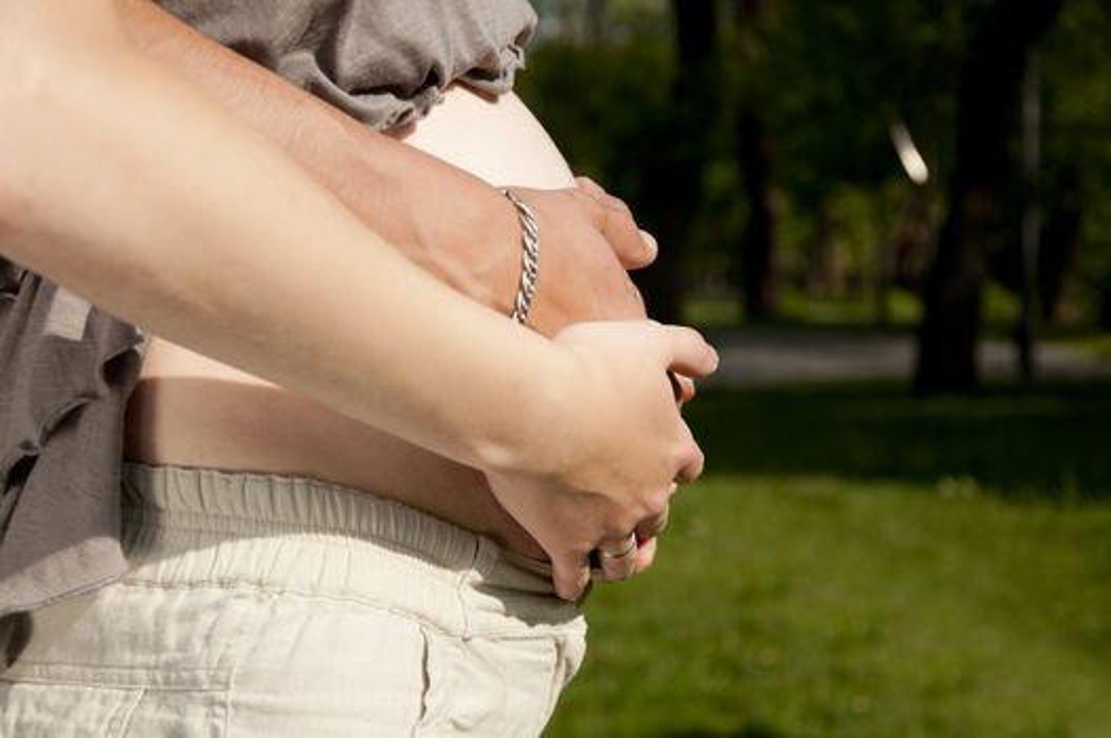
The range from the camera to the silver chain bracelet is 1.43 m.
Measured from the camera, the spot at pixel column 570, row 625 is 1.53 m away.
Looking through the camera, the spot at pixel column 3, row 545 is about 1.42 m away.
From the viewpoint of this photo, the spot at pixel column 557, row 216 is 1.47 m away.
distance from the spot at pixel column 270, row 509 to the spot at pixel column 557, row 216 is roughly 0.21 m
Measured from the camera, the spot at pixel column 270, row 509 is 1.42 m away.
